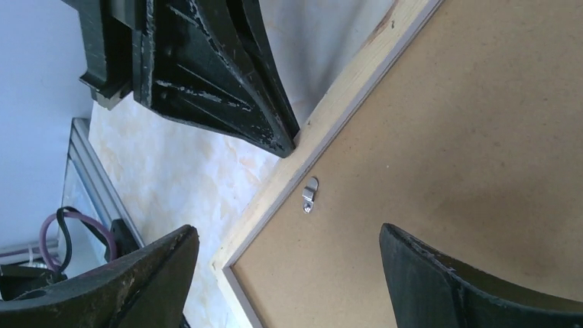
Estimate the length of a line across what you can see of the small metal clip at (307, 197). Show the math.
Physical size ≈ 2.3 cm
Edges: (304, 211), (313, 176)
Size in pixels = √((313 − 304)² + (211 − 176)²) = 36 px
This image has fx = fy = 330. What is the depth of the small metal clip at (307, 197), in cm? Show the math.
Distance from the camera = focal length × physical size ÷ size in pixels = 330 × 2.3 ÷ 36 = 21.1 cm
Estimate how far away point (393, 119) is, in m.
0.16
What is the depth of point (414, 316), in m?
0.11
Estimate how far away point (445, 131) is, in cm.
14.9
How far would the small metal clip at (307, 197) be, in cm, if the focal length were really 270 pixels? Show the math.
Distance from the camera = focal length × physical size ÷ size in pixels = 270 × 2.3 ÷ 36 = 17.2 cm
